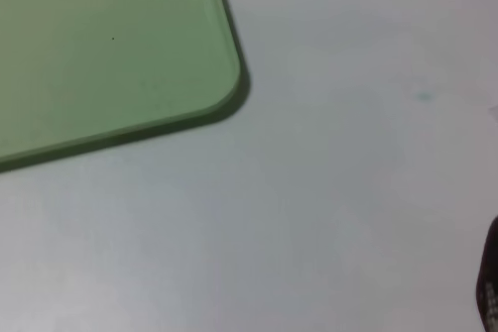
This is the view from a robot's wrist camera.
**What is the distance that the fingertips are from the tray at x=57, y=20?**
36.4 cm.

